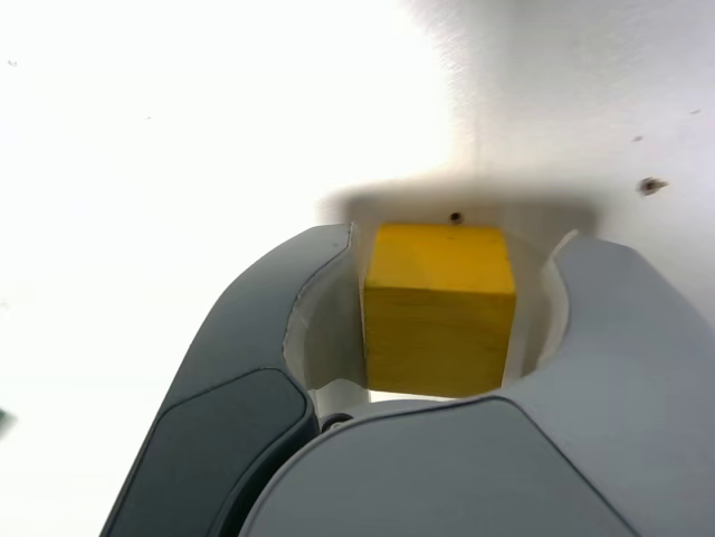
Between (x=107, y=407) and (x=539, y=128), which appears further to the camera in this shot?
(x=107, y=407)

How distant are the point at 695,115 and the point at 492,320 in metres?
0.080

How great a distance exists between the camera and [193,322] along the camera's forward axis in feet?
0.633

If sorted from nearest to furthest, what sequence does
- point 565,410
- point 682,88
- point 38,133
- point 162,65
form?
point 565,410 → point 682,88 → point 162,65 → point 38,133

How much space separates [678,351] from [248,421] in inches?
2.62

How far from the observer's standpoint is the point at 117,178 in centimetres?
16.1

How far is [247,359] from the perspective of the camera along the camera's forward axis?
76mm

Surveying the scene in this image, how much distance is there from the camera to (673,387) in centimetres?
6.1

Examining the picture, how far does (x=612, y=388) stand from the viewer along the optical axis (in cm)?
6.1

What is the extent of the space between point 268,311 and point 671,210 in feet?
0.414

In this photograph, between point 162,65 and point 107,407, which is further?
point 107,407

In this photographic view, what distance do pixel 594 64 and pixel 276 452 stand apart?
0.124 meters

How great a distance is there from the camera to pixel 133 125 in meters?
0.150

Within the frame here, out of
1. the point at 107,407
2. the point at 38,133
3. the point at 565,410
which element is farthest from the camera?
the point at 107,407

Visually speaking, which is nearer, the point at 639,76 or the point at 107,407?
the point at 639,76

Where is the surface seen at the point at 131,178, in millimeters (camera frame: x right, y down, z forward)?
(-82, -33, 160)

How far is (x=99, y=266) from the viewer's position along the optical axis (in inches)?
7.30

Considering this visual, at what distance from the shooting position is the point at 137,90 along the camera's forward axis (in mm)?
143

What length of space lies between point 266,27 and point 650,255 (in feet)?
0.458

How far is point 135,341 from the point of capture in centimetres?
20.6

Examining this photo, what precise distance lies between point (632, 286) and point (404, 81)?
0.084 meters

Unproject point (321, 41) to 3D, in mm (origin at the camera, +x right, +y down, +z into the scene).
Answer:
(-10, -66, 126)

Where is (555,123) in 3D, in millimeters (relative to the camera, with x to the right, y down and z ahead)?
(59, -42, 126)
